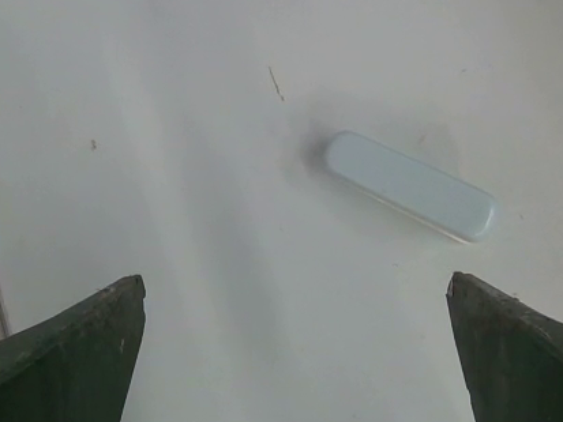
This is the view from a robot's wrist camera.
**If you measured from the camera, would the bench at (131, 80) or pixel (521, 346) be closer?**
pixel (521, 346)

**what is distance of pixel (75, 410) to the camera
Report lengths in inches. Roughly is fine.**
4

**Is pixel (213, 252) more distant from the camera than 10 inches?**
yes

